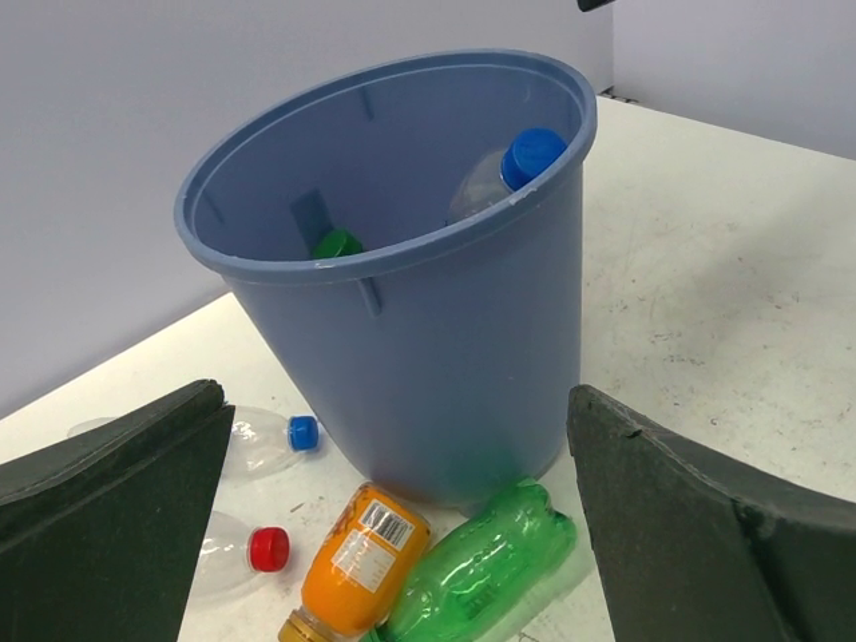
If the aim is to nudge the green bottle at [506, 549] so it ends up nearer the orange bottle at [376, 542], should the gripper contact the green bottle at [506, 549] on its left or right side from the camera's perspective?
right

Between the claim that the orange bottle at [376, 542] is further left than the green bottle at [506, 549] and the claim that the green bottle at [506, 549] is further left than the orange bottle at [376, 542], which is mistaken, the first claim or the second claim?
the second claim

